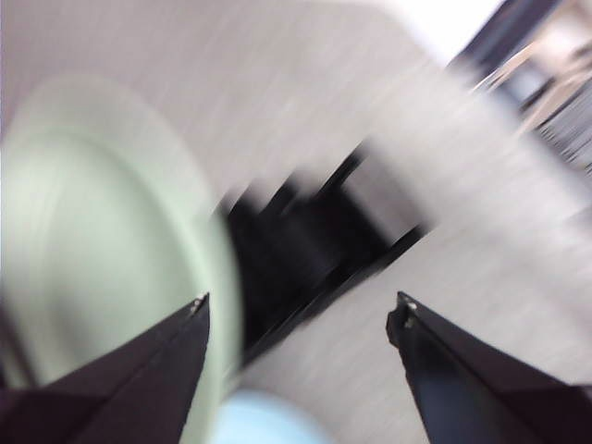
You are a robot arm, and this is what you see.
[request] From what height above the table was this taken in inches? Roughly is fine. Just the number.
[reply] 13
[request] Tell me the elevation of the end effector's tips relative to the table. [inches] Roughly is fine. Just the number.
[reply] 9
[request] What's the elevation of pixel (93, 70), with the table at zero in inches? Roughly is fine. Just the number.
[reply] 0
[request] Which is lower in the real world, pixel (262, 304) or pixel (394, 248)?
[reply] pixel (394, 248)
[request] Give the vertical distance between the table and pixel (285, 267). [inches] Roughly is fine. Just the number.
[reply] 3
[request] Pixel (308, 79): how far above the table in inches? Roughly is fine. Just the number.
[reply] 0
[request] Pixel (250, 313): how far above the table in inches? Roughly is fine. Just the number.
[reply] 2
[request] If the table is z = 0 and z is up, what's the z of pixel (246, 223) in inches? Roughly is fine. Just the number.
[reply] 3
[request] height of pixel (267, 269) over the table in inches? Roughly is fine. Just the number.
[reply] 3
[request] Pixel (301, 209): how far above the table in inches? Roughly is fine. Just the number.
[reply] 2
